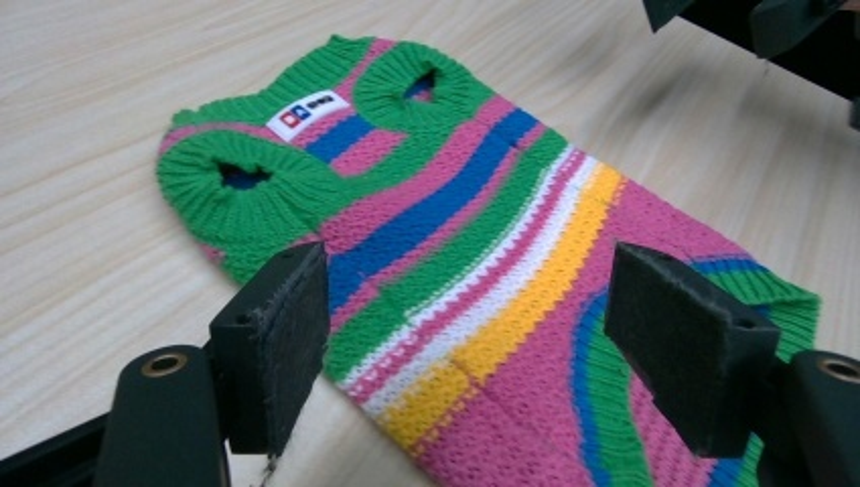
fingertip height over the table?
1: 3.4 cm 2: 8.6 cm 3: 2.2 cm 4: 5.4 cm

4

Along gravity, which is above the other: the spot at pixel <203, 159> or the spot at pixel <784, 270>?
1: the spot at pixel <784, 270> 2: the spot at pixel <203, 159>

2

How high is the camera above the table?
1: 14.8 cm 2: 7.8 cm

1

